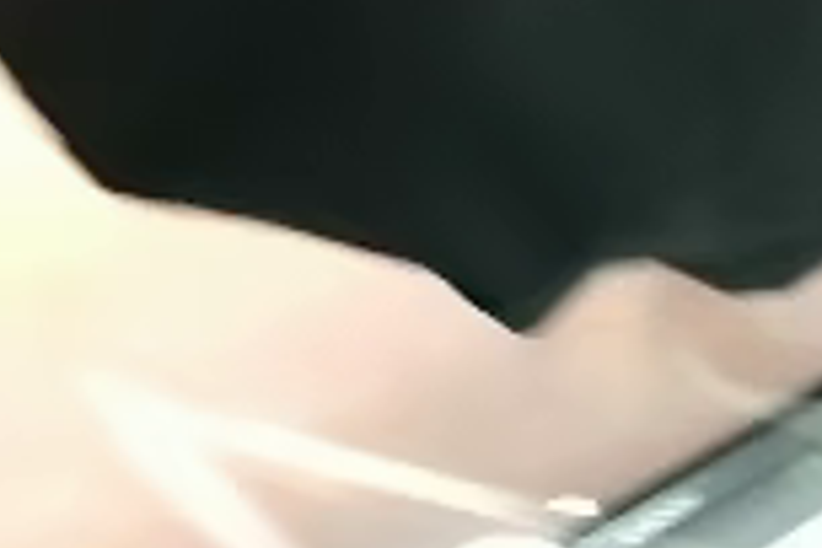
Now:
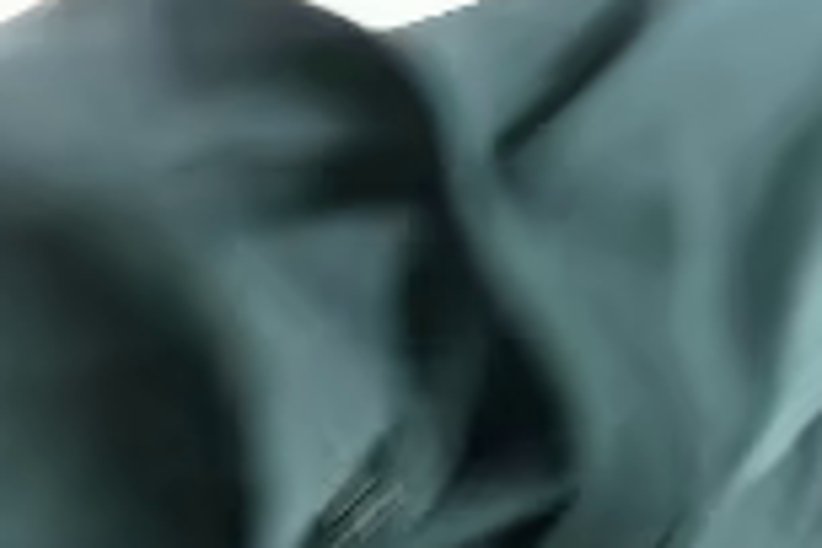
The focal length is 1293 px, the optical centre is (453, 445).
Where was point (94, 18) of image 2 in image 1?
out of view
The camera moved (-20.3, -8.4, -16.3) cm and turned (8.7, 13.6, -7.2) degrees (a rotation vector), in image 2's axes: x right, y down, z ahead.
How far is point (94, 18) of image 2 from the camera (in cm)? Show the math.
Same point in image 1: out of view, so can't triangulate
Depth ≈ 20.4 cm
